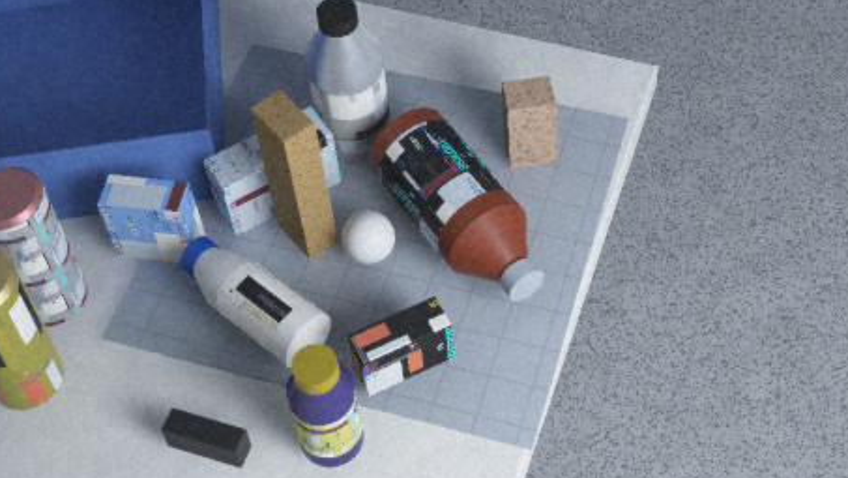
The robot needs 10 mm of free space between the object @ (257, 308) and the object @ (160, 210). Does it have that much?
no
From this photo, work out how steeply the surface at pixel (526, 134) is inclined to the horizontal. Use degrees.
90
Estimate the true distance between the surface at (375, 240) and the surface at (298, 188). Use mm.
75
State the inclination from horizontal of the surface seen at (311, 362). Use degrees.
0
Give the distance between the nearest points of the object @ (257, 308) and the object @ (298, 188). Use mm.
36
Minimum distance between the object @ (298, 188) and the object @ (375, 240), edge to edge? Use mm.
7
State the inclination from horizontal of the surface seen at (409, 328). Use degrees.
1
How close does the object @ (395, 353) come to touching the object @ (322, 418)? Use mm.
16
